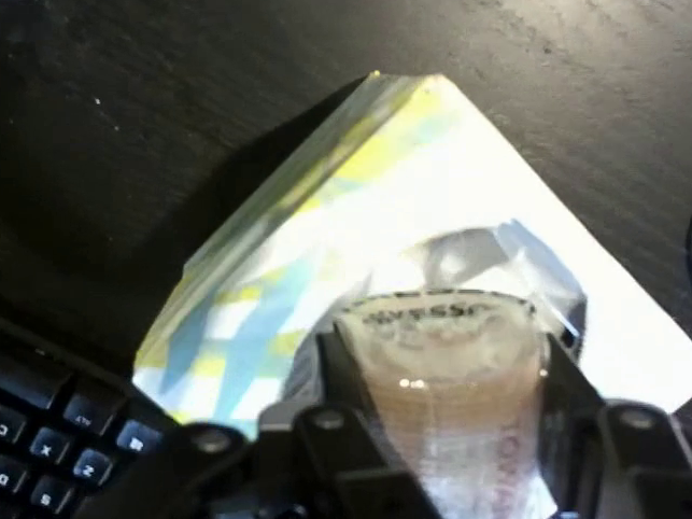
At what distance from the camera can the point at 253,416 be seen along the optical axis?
205 mm

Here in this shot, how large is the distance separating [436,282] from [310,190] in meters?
0.04

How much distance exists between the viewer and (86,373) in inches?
12.28

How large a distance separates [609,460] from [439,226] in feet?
0.28

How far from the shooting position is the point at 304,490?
0.373ft

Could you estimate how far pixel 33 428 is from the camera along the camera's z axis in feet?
1.00

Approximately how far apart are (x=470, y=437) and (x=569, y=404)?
1.9 centimetres

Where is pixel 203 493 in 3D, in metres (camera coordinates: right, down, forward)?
(-0.020, 0.032, 0.106)

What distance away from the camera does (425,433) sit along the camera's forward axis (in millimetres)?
148

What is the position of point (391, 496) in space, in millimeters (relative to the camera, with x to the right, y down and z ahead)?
(6, 30, 98)

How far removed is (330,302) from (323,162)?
0.04 metres

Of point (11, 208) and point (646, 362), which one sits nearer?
point (646, 362)

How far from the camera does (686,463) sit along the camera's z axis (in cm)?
11.7

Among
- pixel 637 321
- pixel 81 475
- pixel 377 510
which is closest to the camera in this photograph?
pixel 377 510

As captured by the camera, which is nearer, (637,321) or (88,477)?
(637,321)

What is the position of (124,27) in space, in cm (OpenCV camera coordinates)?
(-8.5, -8.9, 30.5)

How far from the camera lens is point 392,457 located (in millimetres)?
117

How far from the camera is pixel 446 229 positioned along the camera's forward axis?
199mm

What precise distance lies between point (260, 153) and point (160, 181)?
1.66 inches

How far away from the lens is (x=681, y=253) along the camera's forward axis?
34.5 centimetres

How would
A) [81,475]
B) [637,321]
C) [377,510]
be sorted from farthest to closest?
[81,475], [637,321], [377,510]

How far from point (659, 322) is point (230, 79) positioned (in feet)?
0.61

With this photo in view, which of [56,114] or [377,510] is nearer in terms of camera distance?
[377,510]
